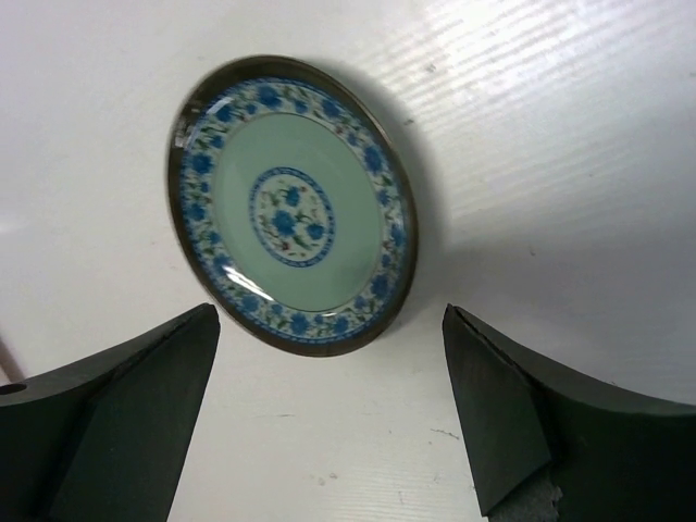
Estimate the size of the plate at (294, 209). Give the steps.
Physical span ≈ 14.7 cm
Edge pixels: (222, 67), (361, 345)
Span in pixels = √((361 - 222)² + (345 - 67)²) = 311 px
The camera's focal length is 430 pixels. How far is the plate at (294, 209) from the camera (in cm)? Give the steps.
Distance = focal length × physical span / span in pixels = 430 × 14.7 / 311 = 20.3 cm
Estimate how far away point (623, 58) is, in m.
0.14
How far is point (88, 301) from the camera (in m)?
0.37
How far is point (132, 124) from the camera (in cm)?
26.1
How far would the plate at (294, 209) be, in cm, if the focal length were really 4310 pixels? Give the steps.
Distance = focal length × physical span / span in pixels = 4310 × 14.7 / 311 = 203.7 cm
